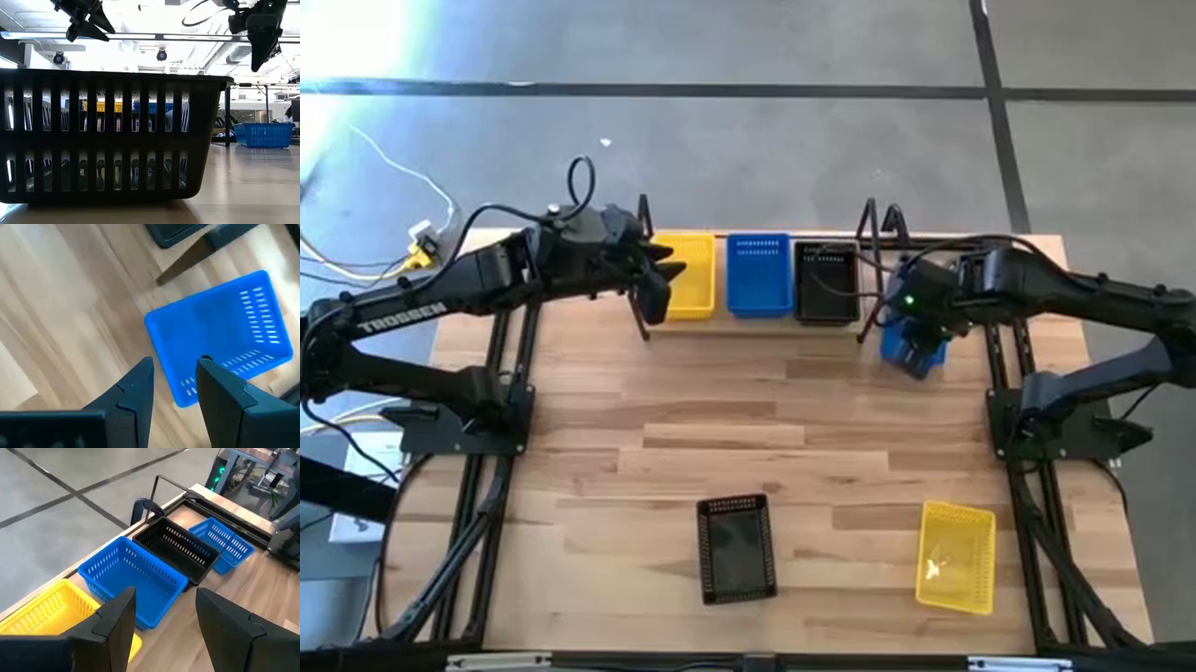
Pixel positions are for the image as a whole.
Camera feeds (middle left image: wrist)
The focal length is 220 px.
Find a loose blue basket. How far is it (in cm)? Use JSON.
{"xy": [222, 334], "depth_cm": 31.4}
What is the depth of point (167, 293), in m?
0.30
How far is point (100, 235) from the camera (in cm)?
27.9
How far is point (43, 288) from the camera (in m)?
0.27
